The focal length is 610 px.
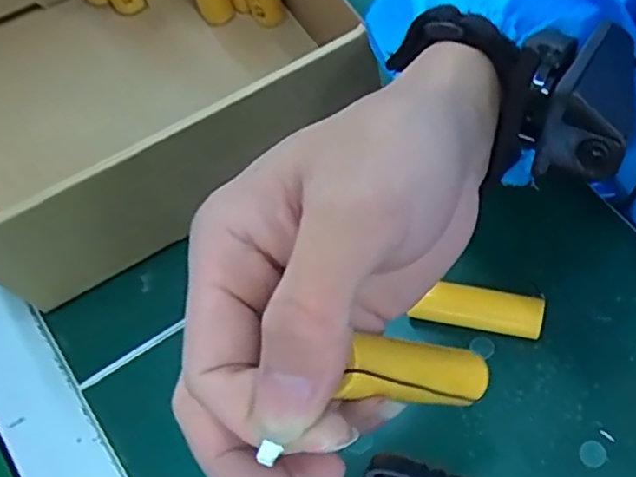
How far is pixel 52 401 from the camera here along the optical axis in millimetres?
343

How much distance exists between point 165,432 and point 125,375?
0.041 metres

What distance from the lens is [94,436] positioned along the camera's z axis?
12.95 inches

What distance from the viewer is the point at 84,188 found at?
12.63 inches

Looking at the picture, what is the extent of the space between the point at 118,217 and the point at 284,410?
0.217m

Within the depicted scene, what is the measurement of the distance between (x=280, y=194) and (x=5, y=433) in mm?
256

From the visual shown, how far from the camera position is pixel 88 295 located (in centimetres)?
37.7

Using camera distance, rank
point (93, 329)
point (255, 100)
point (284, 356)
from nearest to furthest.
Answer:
point (284, 356), point (255, 100), point (93, 329)

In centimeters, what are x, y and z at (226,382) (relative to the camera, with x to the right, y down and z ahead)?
(-2.2, 3.7, 15.8)

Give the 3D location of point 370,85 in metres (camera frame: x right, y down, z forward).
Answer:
(0.032, -0.082, 0.353)

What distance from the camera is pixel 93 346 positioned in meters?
0.358

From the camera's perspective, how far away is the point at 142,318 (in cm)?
36.2

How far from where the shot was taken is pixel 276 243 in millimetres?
164

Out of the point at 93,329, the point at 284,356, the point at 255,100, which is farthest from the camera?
the point at 93,329

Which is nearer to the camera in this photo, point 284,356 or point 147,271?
point 284,356

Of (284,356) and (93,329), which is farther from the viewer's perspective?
(93,329)

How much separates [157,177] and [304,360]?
8.33 inches

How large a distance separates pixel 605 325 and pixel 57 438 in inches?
11.39

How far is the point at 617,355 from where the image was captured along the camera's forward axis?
0.291m

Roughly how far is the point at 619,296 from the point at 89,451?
0.287m

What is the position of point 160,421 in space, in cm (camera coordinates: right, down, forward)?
(-8.0, 9.7, 33.1)

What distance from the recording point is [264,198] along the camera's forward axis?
0.535 ft
